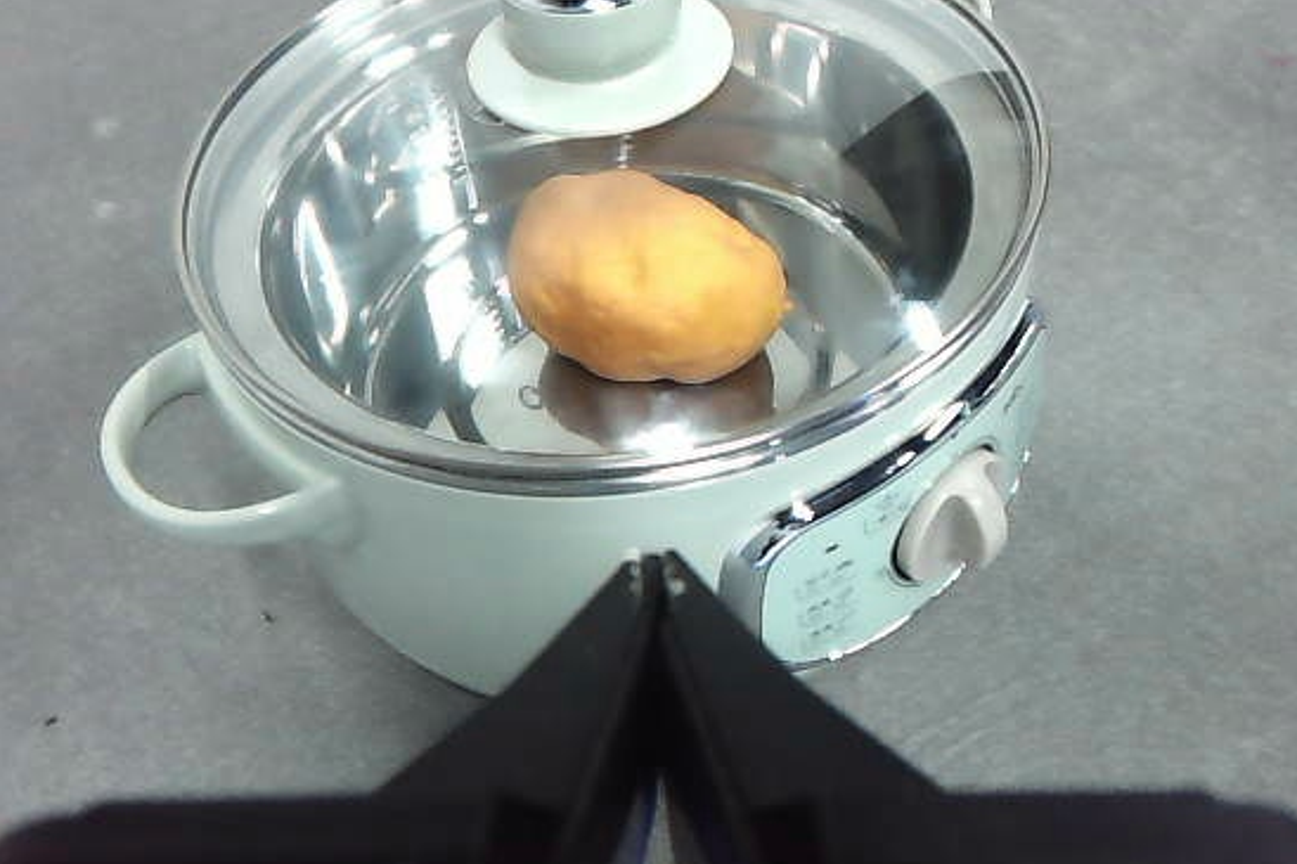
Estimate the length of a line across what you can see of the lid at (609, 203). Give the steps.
Real span ≈ 22.7 cm
Opposite edges: (183, 203), (1040, 203)
Apparent span = 1040 - 183 = 857 px
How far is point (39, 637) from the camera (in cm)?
37.3
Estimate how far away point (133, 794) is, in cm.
33.5
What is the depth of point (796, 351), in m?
0.379
